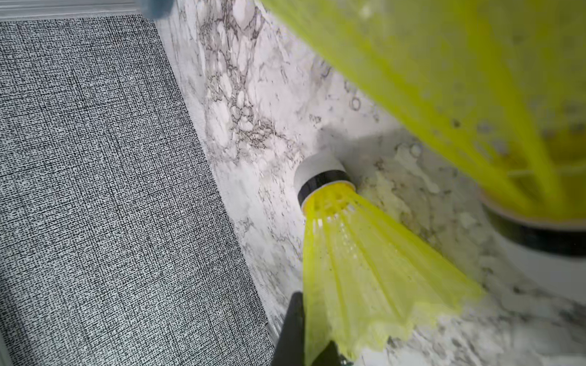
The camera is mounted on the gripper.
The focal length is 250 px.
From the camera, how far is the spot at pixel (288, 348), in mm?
71 millimetres.

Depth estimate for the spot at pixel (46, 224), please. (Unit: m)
0.459 metres.

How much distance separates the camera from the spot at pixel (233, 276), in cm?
56.7 centimetres.

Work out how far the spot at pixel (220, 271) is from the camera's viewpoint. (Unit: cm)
55.9 centimetres.

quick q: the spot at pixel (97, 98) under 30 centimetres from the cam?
No.

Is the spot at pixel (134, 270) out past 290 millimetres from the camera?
Yes.

